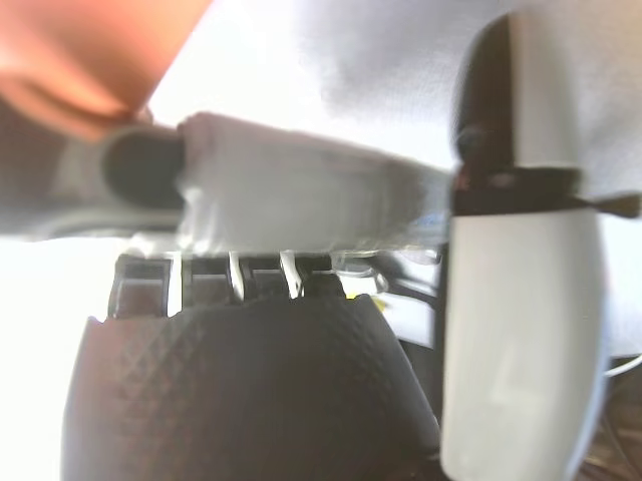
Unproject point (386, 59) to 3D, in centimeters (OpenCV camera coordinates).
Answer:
(2.8, -8.7, 13.7)

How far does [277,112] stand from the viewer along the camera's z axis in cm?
18.9

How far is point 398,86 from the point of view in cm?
14.7

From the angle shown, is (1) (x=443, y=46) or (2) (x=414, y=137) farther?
(2) (x=414, y=137)

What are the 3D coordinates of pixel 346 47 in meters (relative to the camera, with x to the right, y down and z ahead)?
(0.011, -0.093, 0.138)

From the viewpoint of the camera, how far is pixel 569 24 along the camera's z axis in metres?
0.104

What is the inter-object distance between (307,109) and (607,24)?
132 millimetres

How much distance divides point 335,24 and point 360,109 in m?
0.044

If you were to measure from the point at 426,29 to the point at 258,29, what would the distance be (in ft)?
0.244

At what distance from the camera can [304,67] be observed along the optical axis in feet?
0.502

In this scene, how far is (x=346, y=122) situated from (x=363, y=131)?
0.011 m

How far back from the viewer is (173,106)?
8.25 inches

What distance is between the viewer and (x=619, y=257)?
207mm

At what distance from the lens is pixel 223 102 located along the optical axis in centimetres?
19.4

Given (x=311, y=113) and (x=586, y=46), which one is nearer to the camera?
(x=586, y=46)

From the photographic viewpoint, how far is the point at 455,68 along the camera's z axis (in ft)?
0.433

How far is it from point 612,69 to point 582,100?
0.050 feet

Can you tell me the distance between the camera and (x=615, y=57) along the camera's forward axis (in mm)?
108

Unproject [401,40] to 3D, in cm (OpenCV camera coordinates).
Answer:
(3.3, -9.0, 12.8)

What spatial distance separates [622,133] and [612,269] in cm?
13.5
